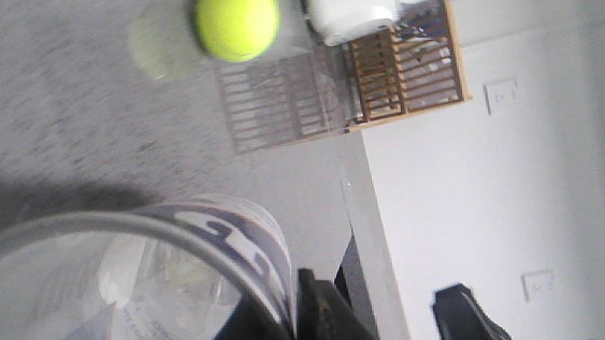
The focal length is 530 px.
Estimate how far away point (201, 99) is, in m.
0.394
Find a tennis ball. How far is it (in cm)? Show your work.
Pixel: (238, 11)
Edges: (196, 18), (278, 18)
Size in the image = 278 - 196 = 82 px
True size: about 6.3 cm
Distance from the camera = focal length * true size / size in the image = 530 * 6.3 / 82 = 40.7 cm
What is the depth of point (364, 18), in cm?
96.4
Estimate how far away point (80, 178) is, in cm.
23.6
